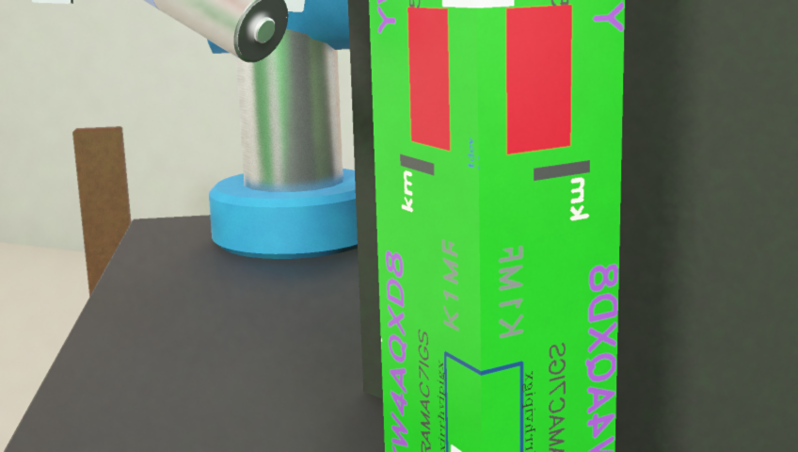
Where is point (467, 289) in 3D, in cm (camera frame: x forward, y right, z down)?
(23.1, 1.5, 1.4)

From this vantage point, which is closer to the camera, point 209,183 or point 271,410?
point 271,410

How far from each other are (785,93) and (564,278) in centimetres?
8.3

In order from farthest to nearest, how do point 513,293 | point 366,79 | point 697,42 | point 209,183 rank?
point 209,183 → point 366,79 → point 697,42 → point 513,293

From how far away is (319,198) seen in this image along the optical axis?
0.60 metres

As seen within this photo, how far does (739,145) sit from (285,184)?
1.195 ft

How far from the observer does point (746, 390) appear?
294 millimetres

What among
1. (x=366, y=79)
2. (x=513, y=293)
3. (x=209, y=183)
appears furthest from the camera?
(x=209, y=183)

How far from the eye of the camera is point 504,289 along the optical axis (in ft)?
0.75

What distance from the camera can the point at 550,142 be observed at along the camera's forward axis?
0.748 ft

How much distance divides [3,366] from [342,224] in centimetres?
251.0

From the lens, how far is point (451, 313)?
23.9 cm

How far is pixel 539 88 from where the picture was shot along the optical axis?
224mm

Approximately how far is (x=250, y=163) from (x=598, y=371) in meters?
0.40

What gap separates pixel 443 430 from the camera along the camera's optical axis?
9.82 inches

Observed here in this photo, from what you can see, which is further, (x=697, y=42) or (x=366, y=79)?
(x=366, y=79)

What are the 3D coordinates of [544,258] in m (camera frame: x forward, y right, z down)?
(0.233, 0.032, 0.007)

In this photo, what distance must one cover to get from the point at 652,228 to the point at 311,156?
1.086 ft

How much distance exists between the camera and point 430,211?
0.788 ft

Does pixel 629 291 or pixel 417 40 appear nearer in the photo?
pixel 417 40

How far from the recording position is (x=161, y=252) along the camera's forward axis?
0.62 m

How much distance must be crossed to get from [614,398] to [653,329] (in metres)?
0.07

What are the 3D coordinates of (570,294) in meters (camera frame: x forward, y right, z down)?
(0.239, 0.039, 0.015)
